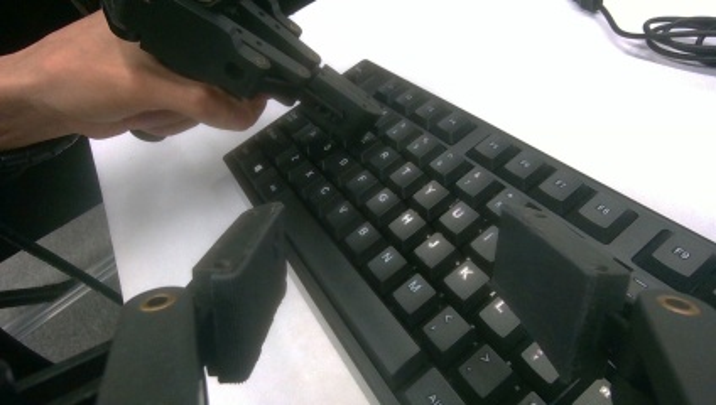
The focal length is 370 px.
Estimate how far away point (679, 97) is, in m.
0.198
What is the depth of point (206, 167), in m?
0.276
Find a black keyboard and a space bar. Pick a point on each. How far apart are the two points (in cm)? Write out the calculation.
Black keyboard: pixel (394, 199), depth ≈ 18.1 cm
Space bar: pixel (389, 345), depth ≈ 14.1 cm
Offset across the image ≈ 5.6 cm
Depth offset = 18.1 - 14.1 = 4.0 cm
Straight-line distance = √(offset across the image² + depth offset²) = √(5.6² + 4.0²) = 6.9 cm
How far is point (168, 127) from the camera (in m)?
0.215
